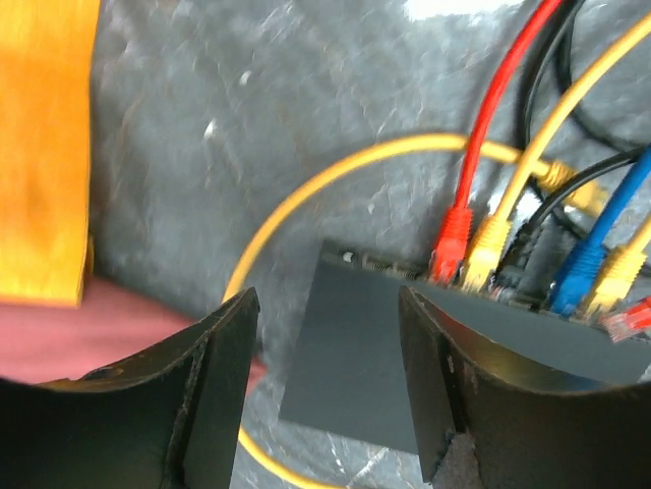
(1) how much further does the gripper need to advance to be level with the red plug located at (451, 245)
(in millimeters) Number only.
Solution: 33
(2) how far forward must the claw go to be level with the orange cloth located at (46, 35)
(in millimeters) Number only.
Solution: 92
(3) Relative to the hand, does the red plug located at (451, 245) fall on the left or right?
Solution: right
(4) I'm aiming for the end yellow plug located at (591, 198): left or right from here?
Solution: right
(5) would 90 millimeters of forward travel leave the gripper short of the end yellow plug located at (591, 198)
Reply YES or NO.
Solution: NO
